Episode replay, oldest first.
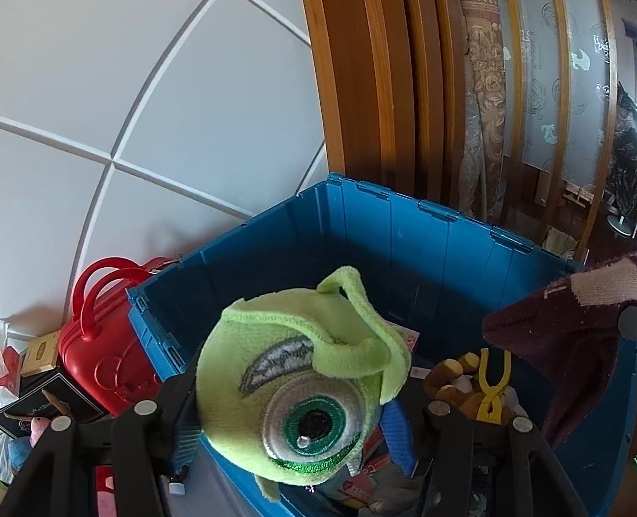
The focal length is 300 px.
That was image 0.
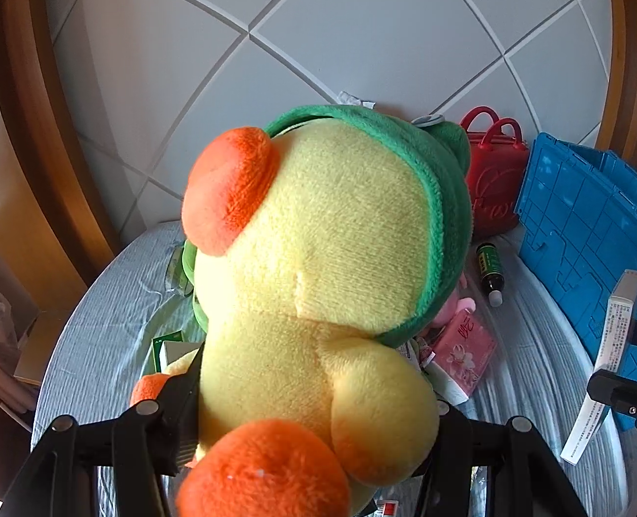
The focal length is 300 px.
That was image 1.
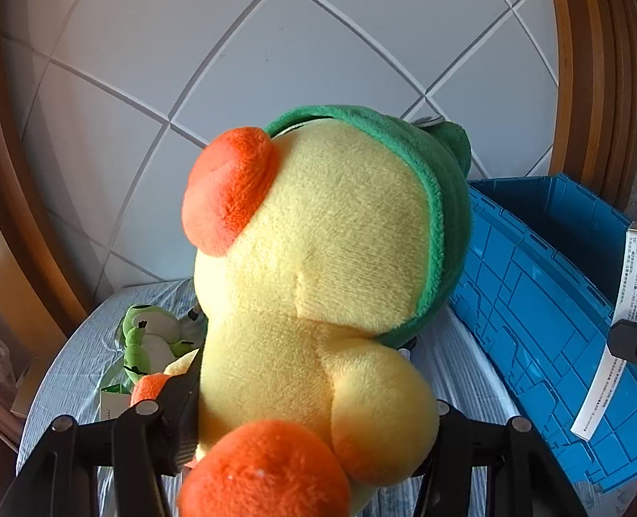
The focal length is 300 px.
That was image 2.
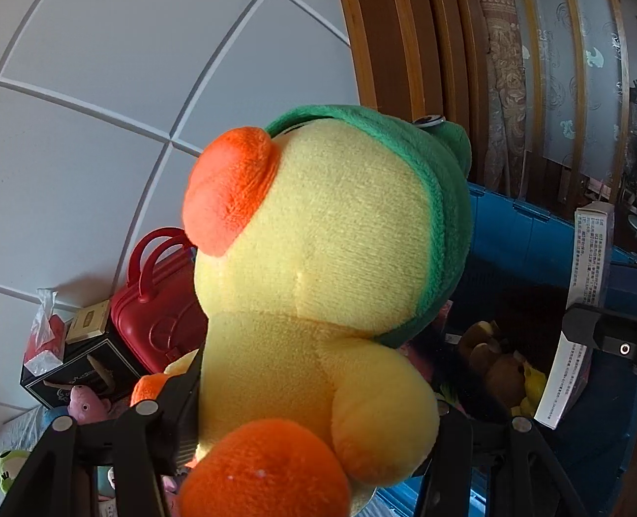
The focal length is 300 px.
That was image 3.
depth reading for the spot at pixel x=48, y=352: 36.8 cm
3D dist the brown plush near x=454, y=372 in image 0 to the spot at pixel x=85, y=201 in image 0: 66.6 cm
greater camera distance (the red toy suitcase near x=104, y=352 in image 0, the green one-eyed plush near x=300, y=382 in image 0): the red toy suitcase
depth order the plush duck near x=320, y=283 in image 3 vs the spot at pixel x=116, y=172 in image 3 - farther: the spot at pixel x=116, y=172 in image 3
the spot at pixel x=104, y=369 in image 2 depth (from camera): 54.0 cm
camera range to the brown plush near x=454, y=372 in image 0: 37.0 cm
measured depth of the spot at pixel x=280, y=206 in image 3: 7.9 cm
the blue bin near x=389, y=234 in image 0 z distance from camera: 49.4 cm
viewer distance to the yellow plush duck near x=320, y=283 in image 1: 7.7 cm
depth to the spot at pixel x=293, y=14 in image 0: 50.0 cm
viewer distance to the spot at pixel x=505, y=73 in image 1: 54.3 cm
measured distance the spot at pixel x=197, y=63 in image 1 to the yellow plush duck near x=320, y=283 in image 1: 63.4 cm
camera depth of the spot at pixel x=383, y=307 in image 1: 7.8 cm
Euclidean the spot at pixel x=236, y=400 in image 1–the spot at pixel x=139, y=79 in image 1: 69.5 cm
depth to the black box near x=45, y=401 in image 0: 35.8 cm
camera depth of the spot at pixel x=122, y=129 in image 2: 55.9 cm
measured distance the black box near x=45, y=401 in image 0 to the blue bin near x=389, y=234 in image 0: 73.7 cm
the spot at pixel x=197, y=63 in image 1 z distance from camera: 49.4 cm
